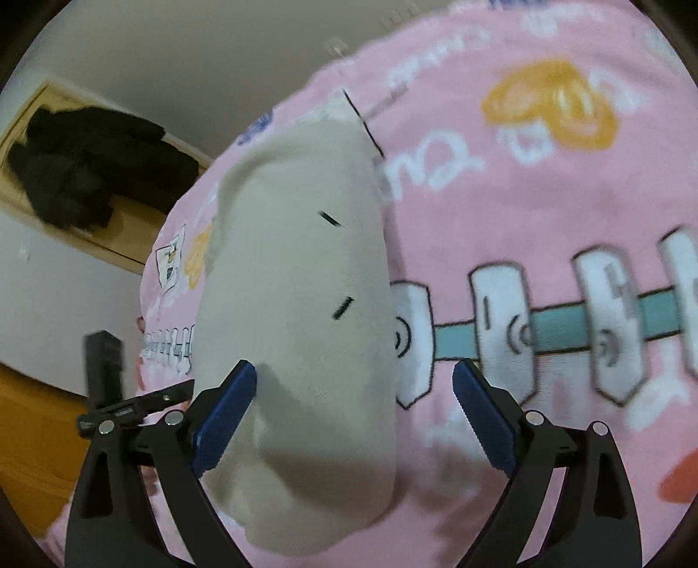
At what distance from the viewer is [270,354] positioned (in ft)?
0.425

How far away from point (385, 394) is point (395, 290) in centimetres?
6.7

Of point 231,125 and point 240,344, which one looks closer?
point 240,344

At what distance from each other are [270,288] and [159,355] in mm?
516

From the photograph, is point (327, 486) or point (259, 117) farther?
point (259, 117)

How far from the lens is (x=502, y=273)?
0.423ft

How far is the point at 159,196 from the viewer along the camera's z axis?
1181mm

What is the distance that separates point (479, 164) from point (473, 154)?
1.0 centimetres

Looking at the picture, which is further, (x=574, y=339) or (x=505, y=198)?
(x=505, y=198)

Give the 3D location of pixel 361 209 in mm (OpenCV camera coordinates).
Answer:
(8, -50, 164)

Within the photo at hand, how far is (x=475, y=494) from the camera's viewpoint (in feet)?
0.343

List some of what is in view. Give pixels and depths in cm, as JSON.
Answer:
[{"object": "blanket", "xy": [523, 196], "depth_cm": 12.6}]

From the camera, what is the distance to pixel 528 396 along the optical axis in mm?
105

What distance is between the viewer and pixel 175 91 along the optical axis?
1.006 meters

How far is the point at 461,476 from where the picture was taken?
0.114 metres

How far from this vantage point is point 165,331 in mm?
460

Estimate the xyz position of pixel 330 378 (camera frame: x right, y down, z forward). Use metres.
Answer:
(-0.010, 0.043, 0.124)

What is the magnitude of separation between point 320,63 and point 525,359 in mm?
1452
